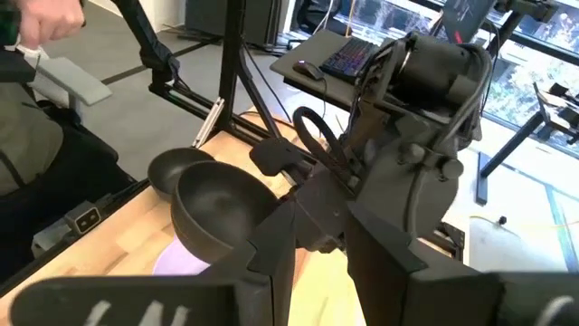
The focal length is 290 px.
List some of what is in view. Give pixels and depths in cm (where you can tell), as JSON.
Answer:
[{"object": "wooden worktop", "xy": [81, 254], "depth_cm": 53.8}, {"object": "black bowl", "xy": [217, 214]}, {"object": "lavender bowl", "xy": [176, 263]}]

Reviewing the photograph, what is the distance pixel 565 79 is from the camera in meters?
2.960

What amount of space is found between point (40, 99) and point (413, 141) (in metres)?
1.346

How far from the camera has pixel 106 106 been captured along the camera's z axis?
2.067m

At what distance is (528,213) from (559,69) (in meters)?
1.667

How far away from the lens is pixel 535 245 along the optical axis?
210.5 cm

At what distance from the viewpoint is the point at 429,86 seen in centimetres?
22.8

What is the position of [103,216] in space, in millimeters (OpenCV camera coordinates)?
(-389, 108, 591)

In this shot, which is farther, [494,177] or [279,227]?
[494,177]

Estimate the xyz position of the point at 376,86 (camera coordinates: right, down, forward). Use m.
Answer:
(0.064, -0.060, 0.228)

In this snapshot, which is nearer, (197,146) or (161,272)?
(161,272)

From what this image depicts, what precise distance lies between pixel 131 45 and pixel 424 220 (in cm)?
320.4

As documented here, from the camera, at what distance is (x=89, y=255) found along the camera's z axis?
21.25 inches

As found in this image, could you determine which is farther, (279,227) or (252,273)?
(279,227)

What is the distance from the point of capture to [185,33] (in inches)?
123.58

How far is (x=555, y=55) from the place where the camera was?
289.5 centimetres

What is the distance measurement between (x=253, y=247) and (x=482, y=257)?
230.3cm

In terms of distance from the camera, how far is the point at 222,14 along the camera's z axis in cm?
291.5
